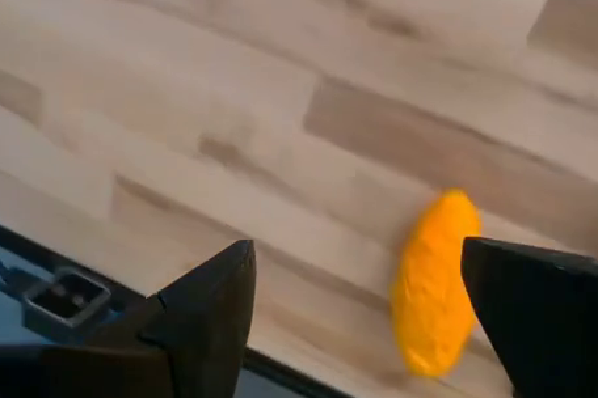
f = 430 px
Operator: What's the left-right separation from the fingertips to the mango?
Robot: 5.1 centimeters to the right
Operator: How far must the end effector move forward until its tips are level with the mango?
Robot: 10.4 centimeters
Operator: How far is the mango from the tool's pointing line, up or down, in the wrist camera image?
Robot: 7.8 centimeters down
